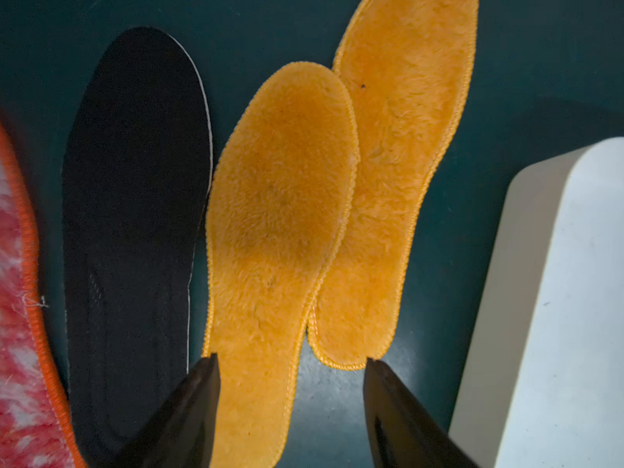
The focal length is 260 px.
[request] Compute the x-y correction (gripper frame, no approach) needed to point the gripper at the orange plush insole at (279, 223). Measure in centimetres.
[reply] left by 0.8 centimetres / up by 2.6 centimetres
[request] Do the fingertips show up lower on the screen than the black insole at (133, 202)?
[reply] yes
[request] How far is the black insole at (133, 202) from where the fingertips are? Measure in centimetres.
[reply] 12.1 centimetres
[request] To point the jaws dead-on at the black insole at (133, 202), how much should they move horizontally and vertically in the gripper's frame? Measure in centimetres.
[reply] left by 9.0 centimetres / up by 3.3 centimetres
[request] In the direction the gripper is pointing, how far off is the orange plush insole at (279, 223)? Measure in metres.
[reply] 0.066 metres
